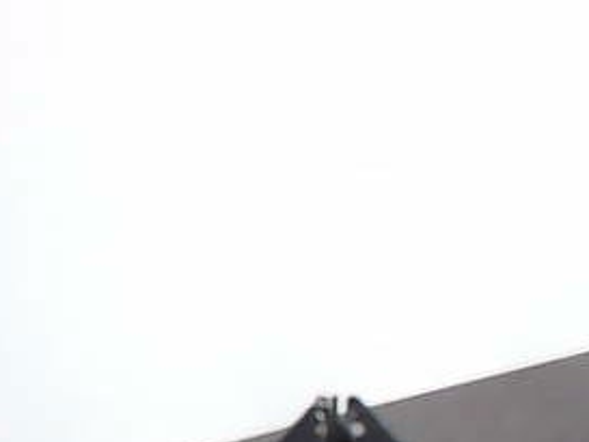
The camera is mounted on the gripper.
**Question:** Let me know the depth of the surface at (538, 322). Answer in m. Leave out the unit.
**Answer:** 0.860

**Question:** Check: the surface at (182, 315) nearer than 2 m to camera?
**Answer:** yes

